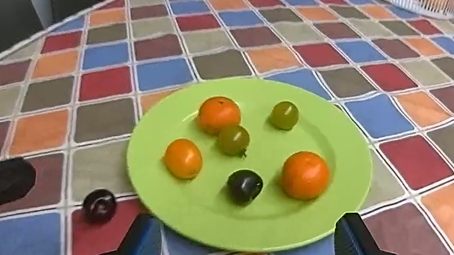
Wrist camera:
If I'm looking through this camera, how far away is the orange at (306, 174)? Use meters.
0.280m
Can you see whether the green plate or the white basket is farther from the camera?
The white basket
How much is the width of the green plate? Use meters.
0.215m
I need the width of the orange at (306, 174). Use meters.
0.038m
